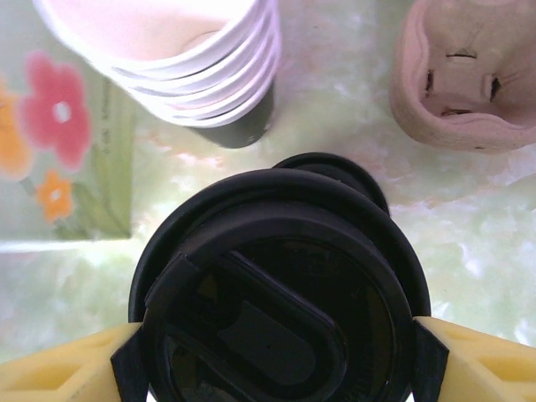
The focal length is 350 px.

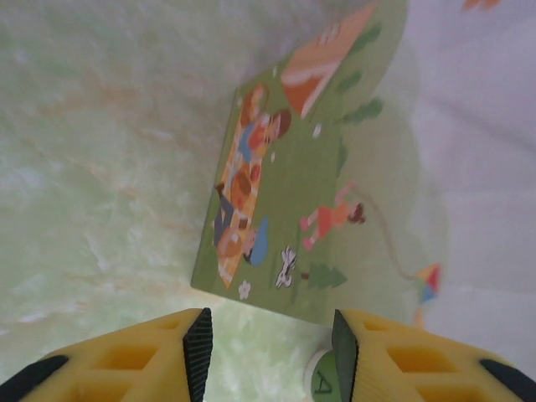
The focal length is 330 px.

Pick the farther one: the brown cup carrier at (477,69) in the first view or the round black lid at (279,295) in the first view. As for the brown cup carrier at (477,69) in the first view and the round black lid at (279,295) in the first view, the farther away is the brown cup carrier.
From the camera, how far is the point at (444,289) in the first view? The depth of the point at (444,289) in the first view is 10.4 inches.
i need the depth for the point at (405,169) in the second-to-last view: The distance from the camera to the point at (405,169) in the second-to-last view is 10.9 inches.
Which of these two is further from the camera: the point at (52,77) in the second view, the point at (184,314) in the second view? In terms of distance to the camera, between the point at (52,77) in the second view and the point at (184,314) in the second view the larger belongs to the point at (52,77) in the second view.
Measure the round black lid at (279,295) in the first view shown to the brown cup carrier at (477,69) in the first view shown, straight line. A string stretched from the round black lid at (279,295) in the first view shown to the brown cup carrier at (477,69) in the first view shown would measure 10.0 inches.
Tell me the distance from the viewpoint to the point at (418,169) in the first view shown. By my estimate, the point at (418,169) in the first view shown is 10.9 inches from the camera.
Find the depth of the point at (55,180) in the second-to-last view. The scene depth at the point at (55,180) in the second-to-last view is 8.1 inches.
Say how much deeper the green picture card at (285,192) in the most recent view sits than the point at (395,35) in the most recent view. Measured from the camera, the green picture card at (285,192) in the most recent view sits behind the point at (395,35) in the most recent view by 1.6 inches.
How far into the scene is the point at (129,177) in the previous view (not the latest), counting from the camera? Along the camera's viewing axis, the point at (129,177) in the previous view (not the latest) is 11.8 inches out.
